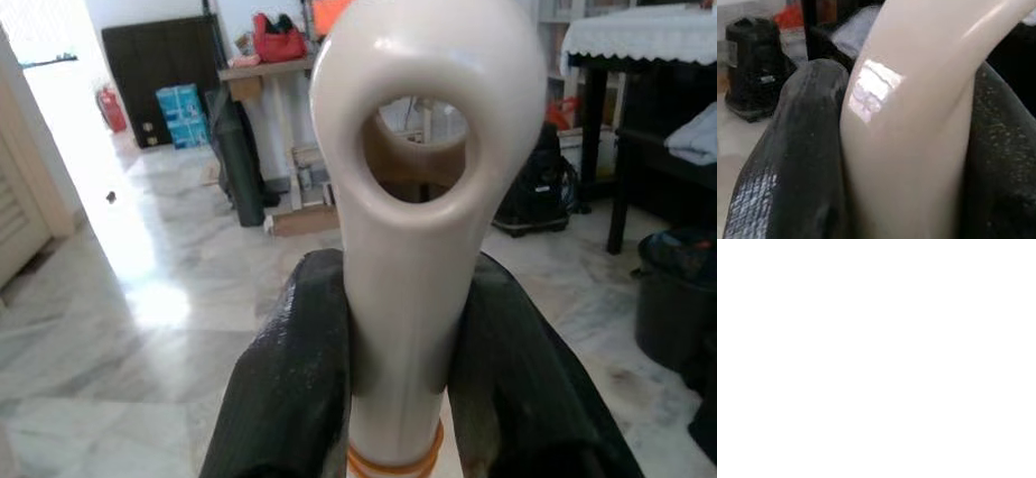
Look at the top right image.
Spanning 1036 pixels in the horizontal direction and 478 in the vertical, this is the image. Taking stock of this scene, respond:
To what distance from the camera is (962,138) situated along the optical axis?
63 millimetres

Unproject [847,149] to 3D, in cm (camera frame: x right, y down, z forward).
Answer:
(-0.5, 0.5, 6.5)

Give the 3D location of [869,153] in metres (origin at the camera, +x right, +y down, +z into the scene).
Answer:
(-0.001, 0.005, 0.062)

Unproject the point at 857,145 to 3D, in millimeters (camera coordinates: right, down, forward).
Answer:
(-3, 4, 63)

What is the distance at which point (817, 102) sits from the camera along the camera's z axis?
2.76 inches

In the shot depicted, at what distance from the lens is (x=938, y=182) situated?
0.210 ft

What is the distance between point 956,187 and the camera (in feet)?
0.216

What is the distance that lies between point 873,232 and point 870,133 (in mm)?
17

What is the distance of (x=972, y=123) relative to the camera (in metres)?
0.067

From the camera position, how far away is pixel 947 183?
0.212 ft

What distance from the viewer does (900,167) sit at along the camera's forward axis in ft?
0.203

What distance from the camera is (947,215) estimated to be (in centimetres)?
6.7

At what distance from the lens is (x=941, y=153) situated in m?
0.062
